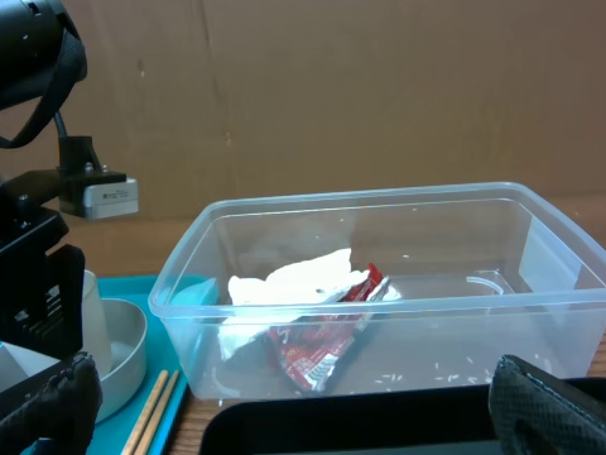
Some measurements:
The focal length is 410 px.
Depth-wise, pixel <191, 201> exceeds pixel <291, 206> by 23 centimeters.
The photo places pixel <352, 101> at a depth of 56 centimeters.
From where the picture was taken, pixel <272, 334> is about 28 centimeters away.
From where the picture was taken, pixel <527, 67> is about 52 centimeters away.
Pixel <375, 279> has a depth from the camera of 41 centimeters.
From where the picture was taken, pixel <207, 238> is about 39 centimeters away.
The actual distance between pixel <191, 201> and pixel <352, 101> is close to 29 centimeters.
